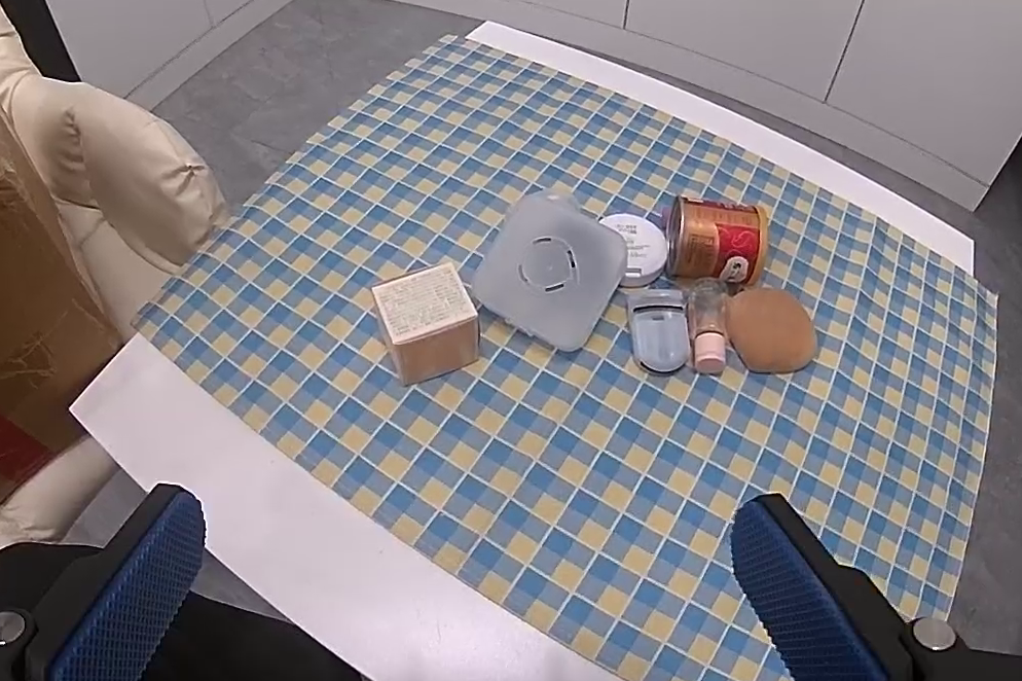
Can you tell whether the small square cardboard carton @ [425, 323] is broader than 1 inch?
Yes
dist the blue-and-yellow checked tablecloth @ [563, 488] to the white table @ [276, 518] (inches)? Leave out the unit.
6.4
Please tell me the depth of the white table @ [276, 518] as seen from the camera. In inches, please. Leave out the unit.
13.1
Distance from the pale blue eyelash curler @ [661, 333] to the translucent square plastic container @ [548, 272] (inches)? Leave out the unit.
3.2
The brown oval sponge @ [771, 333] from the red-and-gold tin can @ [718, 238], distance (inches)? Leave out the unit.
2.8
